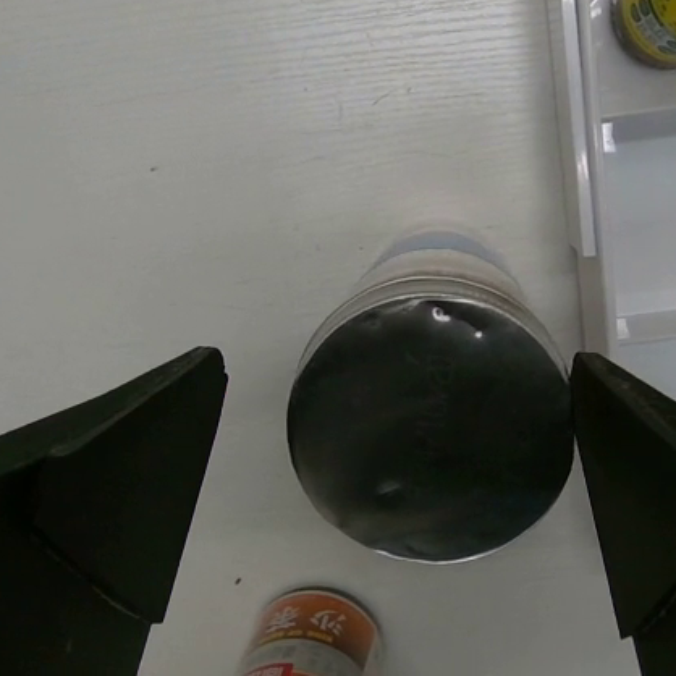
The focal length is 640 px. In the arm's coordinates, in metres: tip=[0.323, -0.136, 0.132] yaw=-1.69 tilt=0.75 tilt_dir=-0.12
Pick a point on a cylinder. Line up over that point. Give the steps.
Cylinder: at (430, 421)
Going straight down, the gripper lands at: (393, 365)
Error right in the image ≈ 0.009 m
Error up in the image ≈ -0.005 m
Image right, in the arm's axes = (cos(yaw), sin(yaw)) = (cos(-1.69), sin(-1.69)) = (-0.119, -0.993)
Image up, in the arm's axes = (-sin(yaw), cos(yaw)) = (0.993, -0.119)
Move = error right × image right + error up × image up = 0.009 × (-0.119, -0.993) + (-0.005) × (0.993, -0.119) = (-0.006, -0.008) m
Target = tip + move = (0.323, -0.136) + (-0.006, -0.008) = (0.317, -0.144) m
Distance to move = √((-0.006)² + (-0.008)²) = 0.010 m
Lined up before moving (within 0.02 m)? 0.010 < 0.02, so yes
